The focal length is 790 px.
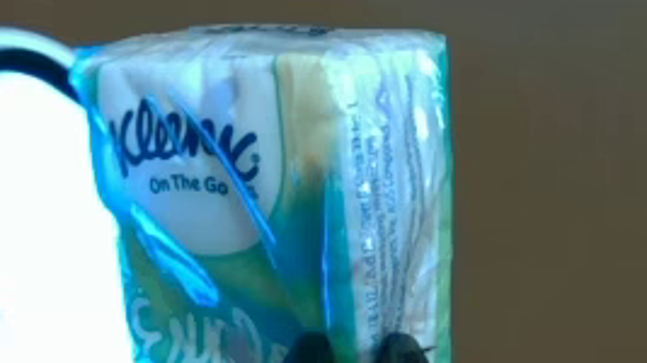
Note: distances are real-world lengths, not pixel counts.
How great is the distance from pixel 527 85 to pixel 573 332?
3.91 inches

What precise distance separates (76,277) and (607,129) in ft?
0.505

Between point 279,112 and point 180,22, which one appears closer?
point 279,112

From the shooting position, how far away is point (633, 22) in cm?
21.2

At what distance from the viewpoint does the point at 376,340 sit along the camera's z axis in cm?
9.0

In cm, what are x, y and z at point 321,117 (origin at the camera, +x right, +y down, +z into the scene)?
(0.0, -0.7, 8.2)

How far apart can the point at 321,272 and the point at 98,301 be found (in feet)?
0.319

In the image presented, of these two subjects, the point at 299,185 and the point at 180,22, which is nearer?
the point at 299,185

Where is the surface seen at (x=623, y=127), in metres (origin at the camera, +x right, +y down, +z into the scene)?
(0.090, -0.016, 0.231)

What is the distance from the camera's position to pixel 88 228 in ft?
0.581

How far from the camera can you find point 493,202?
0.255 metres

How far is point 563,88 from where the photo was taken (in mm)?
228

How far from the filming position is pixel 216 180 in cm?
8.9

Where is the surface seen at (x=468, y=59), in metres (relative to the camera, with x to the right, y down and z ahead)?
(0.043, -0.036, 0.228)

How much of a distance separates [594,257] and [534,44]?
0.263 ft

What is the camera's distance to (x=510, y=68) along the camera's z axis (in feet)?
0.746

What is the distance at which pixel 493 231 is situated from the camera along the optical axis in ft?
0.860

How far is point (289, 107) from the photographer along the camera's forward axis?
0.083 m

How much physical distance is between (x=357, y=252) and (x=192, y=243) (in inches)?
0.80
